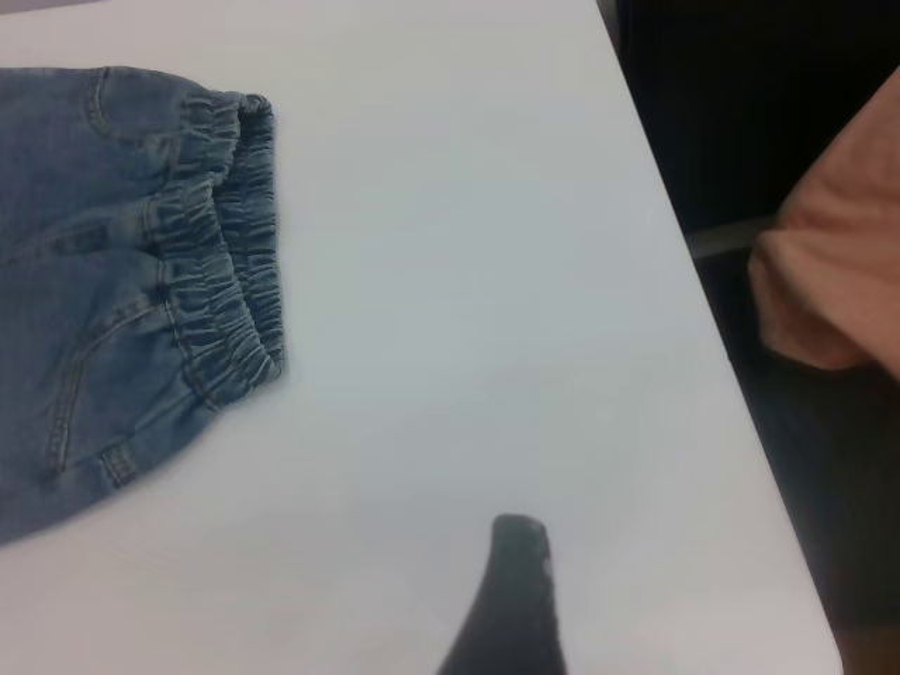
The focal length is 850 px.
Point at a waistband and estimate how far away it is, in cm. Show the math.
Pixel: (211, 224)
Endpoints: (156, 251), (274, 245)
Size in the image = √((274 - 156)² + (251 - 245)²) = 118 px
Physical size ≈ 7.1 cm
Depth = focal length · physical size / size in the image = 850 · 7.1 / 118 = 51.1 cm
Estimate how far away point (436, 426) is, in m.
0.472
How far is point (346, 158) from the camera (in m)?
0.585
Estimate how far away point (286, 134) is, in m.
0.601
